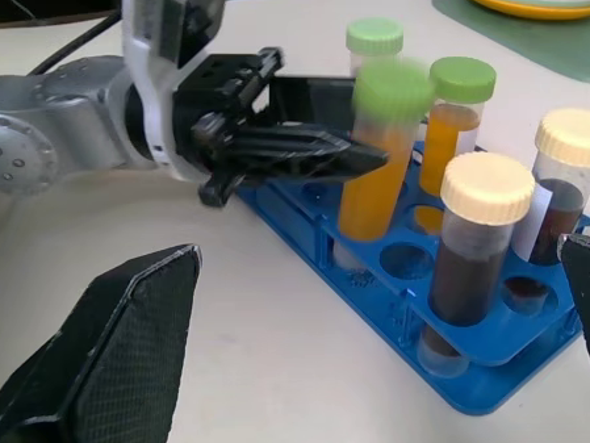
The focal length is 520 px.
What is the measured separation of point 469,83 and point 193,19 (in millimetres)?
133

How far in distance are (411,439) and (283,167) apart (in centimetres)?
13.9

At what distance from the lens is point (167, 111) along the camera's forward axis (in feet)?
0.82

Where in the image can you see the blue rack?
(472, 363)

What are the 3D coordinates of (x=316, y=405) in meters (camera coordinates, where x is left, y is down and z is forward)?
(-0.010, 0.088, 0.248)

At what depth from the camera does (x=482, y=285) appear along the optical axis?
21.0 centimetres

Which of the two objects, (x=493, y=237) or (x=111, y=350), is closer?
(x=111, y=350)

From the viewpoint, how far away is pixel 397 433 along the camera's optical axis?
0.772 feet

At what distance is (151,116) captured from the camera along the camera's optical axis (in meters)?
0.25

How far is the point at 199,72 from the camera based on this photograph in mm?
271

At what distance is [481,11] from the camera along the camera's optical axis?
0.67 metres

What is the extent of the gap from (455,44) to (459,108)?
14.92 inches

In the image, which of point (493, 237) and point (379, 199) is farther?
point (379, 199)

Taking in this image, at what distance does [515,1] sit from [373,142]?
50.0 cm

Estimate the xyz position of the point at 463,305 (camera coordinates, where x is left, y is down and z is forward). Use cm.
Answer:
(-7.3, 3.6, 21.8)

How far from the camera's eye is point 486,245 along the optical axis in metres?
0.20

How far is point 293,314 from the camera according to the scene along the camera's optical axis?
291mm

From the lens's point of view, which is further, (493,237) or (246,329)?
(246,329)
